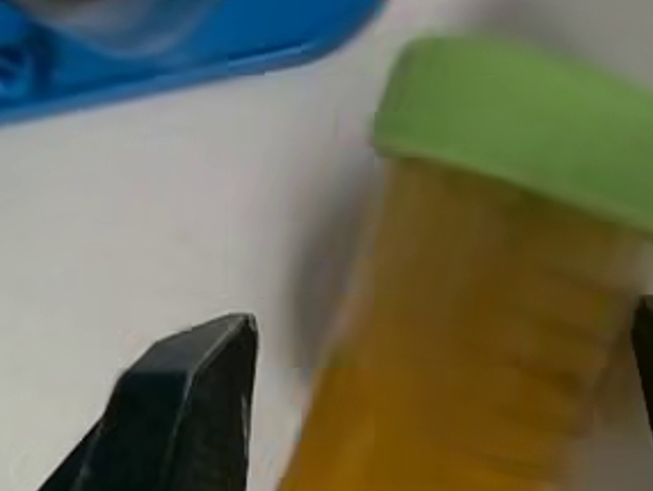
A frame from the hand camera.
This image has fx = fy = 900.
<question>Estimate the extra distance from the camera to the surface at column 624, row 26 compared with the surface at column 617, row 190. Answer in cm.</question>
<answer>2.2</answer>
<question>Work out how far the surface at column 350, row 400 is from the camera's viewpoint. Answer in cm.</question>
<answer>9.5</answer>
<question>Is the surface at column 450, row 400 nearer the camera than the surface at column 14, row 87 is?</question>
<answer>yes</answer>
<question>Distance from the surface at column 450, row 400 to the surface at column 14, row 87, in cm?</question>
<answer>7.7</answer>
<question>What's the depth of the surface at column 631, row 42 in this frame, in cm?</question>
<answer>10.5</answer>
<question>How much distance separates the camera from the surface at column 492, row 215, in cm?</question>
<answer>8.7</answer>
<question>how far between the surface at column 492, row 215 and the surface at column 624, row 26
Answer in cm.</question>
<answer>3.5</answer>
